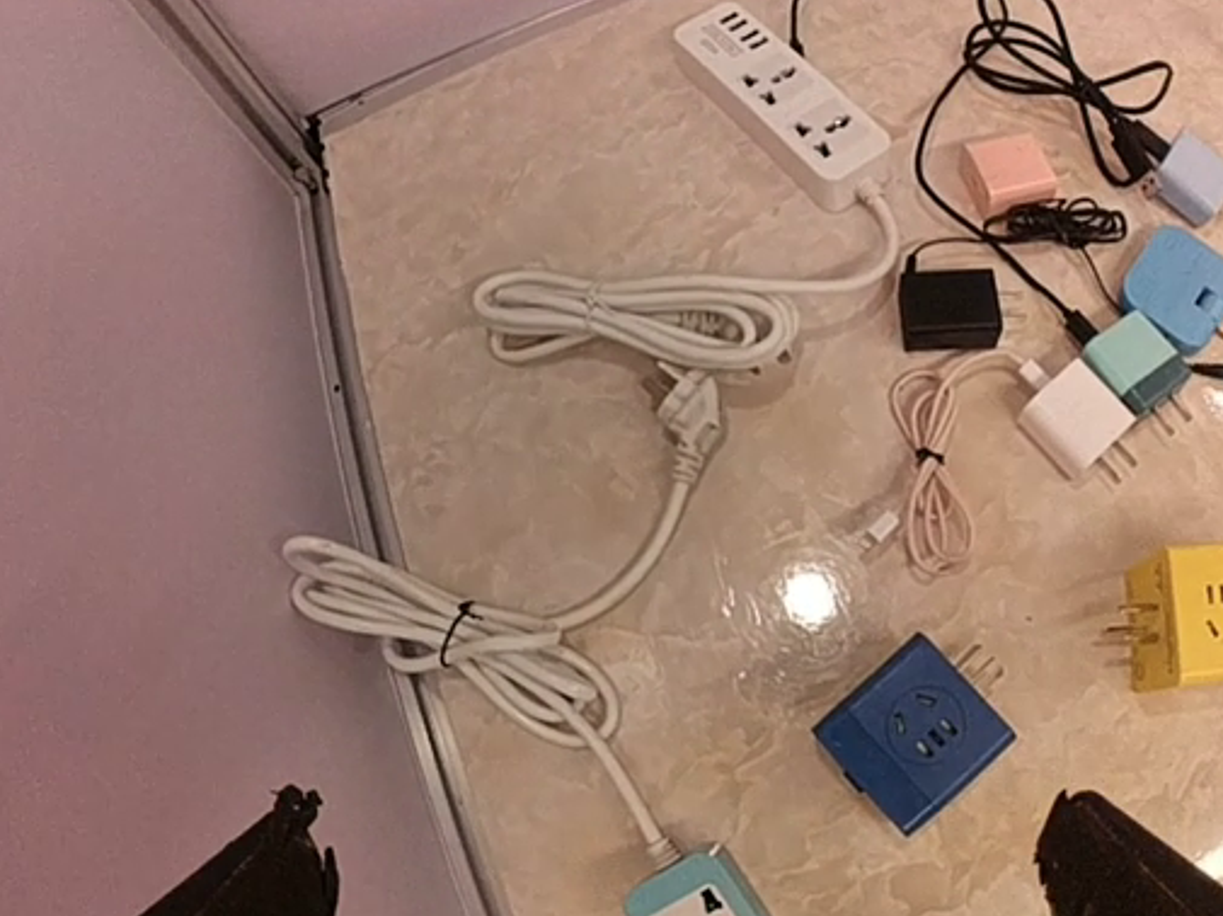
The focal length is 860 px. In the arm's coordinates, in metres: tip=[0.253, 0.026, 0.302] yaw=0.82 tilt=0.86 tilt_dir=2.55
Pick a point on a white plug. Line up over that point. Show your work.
White plug: at (688, 415)
Where the gripper would land: (798, 787)
Offset right in the image ≈ -0.041 m
Offset up in the image ≈ 0.173 m
Image right, in the arm's axes = (cos(yaw), sin(yaw)) = (cos(0.82), sin(0.82)) = (0.682, 0.731)
Image up, in the arm's axes = (-sin(yaw), cos(yaw)) = (-0.731, 0.682)
Move = offset right × image right + offset up × image up = -0.041 × (0.682, 0.731) + 0.173 × (-0.731, 0.682) = (-0.154, 0.088) m
Goal = tip + move = (0.253, 0.026) + (-0.154, 0.088) = (0.099, 0.114) m
Distance to move = √((-0.154)² + 0.088²) = 0.177 m
Lined up already (within 0.02 m)? 0.177 ≥ 0.02, so no
